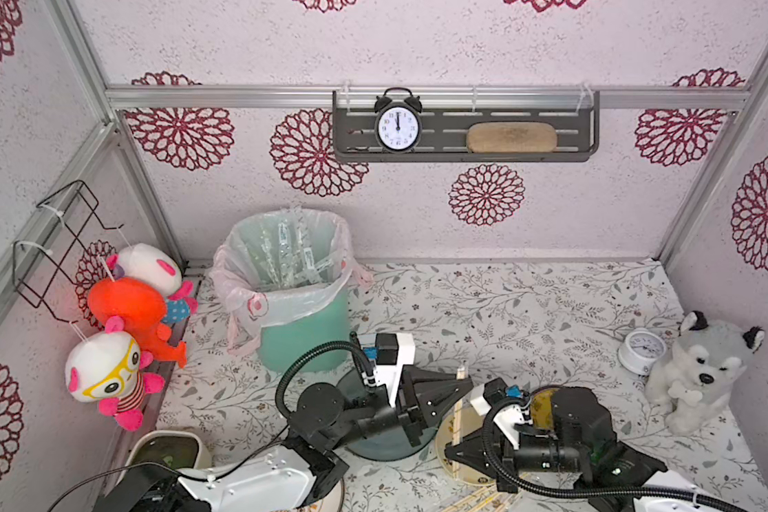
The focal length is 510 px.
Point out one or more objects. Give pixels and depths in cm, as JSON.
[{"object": "husky plush toy", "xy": [695, 380], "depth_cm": 85.6}, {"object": "red orange plush toy", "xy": [153, 333], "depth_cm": 98.2}, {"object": "small white round gauge", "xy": [641, 349], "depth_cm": 103.1}, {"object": "white pink plush doll", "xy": [180, 296], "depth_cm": 104.7}]
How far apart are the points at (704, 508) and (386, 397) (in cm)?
37.4
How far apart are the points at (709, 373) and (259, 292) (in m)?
0.748
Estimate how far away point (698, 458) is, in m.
0.927
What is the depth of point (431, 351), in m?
1.079
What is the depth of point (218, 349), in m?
1.076
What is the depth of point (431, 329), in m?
1.115
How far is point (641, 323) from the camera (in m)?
1.126
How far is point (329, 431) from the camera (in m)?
0.614
